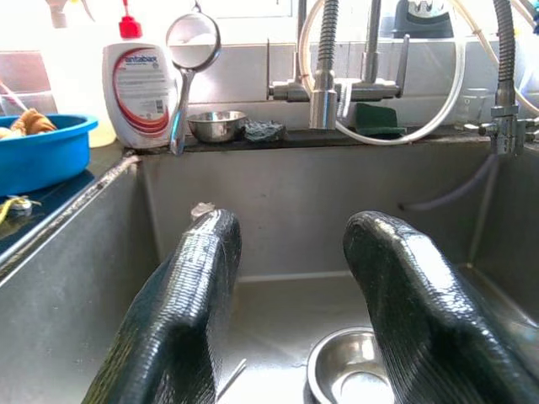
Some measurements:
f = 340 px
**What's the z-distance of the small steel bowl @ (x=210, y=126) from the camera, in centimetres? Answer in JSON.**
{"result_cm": 45.2}

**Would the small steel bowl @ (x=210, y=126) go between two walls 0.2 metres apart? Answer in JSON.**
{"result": true}

